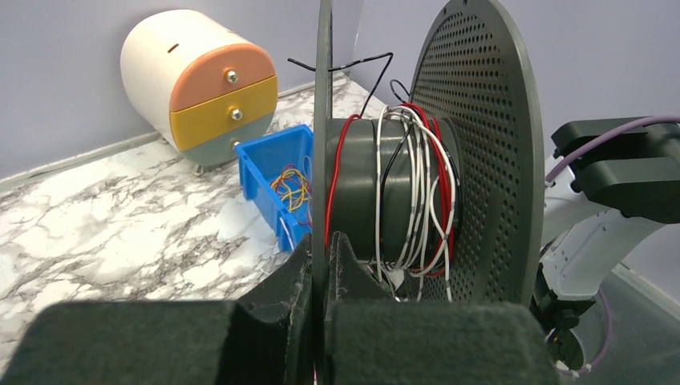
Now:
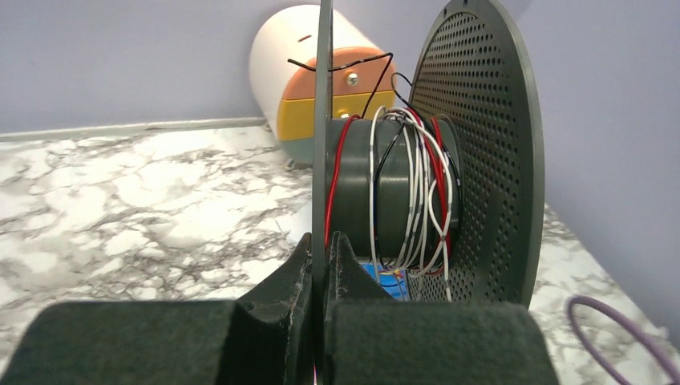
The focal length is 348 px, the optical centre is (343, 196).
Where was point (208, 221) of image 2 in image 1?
[135, 247]
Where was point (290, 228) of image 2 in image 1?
[218, 228]
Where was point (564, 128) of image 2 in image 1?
hidden
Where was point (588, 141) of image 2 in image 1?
hidden
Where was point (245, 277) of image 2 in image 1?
[190, 285]
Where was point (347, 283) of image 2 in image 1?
on the gripper
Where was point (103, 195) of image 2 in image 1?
[8, 258]
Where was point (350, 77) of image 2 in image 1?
[229, 75]
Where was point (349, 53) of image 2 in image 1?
[225, 52]
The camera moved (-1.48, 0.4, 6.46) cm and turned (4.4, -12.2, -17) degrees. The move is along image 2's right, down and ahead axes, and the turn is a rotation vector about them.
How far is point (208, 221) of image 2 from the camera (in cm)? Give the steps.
Same point in image 1: (135, 247)
Lens distortion: small
With the camera's turn undone = (135, 247) rotated by (-4.4, 12.2, 17) degrees = (215, 221)
Disparity in x = 215 - 208 = 7 px, too small to triangulate
Estimated depth ~ 57.0 cm
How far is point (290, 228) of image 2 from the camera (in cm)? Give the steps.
Same point in image 1: (218, 228)
Lens distortion: small
With the camera's turn undone = (218, 228) rotated by (-4.4, 12.2, 17) degrees = (288, 227)
Disparity in x = 288 - 290 = -2 px, too small to triangulate
Estimated depth ~ 59.7 cm
